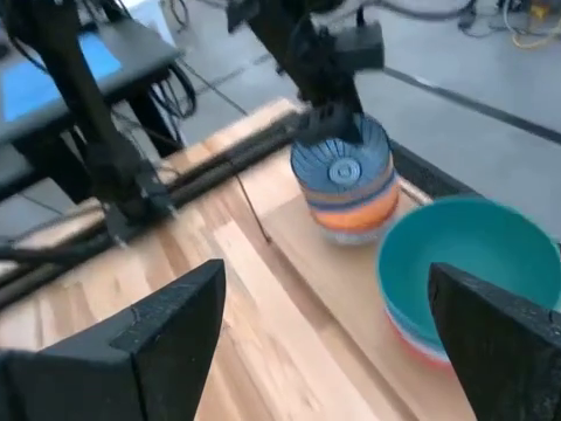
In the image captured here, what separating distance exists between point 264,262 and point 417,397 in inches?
11.67

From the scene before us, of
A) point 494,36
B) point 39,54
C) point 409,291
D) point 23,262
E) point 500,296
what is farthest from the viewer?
point 494,36

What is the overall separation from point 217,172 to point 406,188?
0.370m

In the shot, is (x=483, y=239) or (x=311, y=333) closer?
(x=483, y=239)

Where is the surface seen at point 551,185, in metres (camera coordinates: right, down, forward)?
(1.059, -0.098, 1.460)

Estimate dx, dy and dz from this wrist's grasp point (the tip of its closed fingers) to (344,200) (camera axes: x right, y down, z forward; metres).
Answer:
(0.063, -0.031, 0.343)

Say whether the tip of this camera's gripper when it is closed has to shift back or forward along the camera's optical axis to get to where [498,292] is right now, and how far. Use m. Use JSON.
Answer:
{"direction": "back", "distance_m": 0.025}

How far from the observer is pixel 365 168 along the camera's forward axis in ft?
1.465

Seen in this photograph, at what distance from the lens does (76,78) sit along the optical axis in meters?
0.518

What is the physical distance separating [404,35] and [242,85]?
1198 millimetres

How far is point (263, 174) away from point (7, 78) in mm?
943

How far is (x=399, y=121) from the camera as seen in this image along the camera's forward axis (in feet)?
6.535

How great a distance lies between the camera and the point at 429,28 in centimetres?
263.0

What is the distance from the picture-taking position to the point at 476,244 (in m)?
0.381

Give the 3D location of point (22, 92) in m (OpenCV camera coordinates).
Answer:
(-0.692, -0.315, 1.031)

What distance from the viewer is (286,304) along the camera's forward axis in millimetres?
538

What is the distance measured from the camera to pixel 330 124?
0.414m

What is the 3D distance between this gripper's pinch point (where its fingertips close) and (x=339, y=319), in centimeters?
37.2

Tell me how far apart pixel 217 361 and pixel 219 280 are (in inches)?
17.51

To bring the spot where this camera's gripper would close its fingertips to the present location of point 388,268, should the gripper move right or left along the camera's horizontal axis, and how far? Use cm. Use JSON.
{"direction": "right", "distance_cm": 9.2}

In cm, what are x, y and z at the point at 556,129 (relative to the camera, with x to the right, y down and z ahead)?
(122.9, -36.1, 165.8)

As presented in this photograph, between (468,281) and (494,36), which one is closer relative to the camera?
(468,281)

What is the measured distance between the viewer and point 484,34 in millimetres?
2388

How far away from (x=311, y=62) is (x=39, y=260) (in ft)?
1.868

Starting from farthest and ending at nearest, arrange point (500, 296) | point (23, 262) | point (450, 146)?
point (450, 146) → point (23, 262) → point (500, 296)

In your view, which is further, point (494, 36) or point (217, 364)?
point (494, 36)

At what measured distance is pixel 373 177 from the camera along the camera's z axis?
17.35 inches
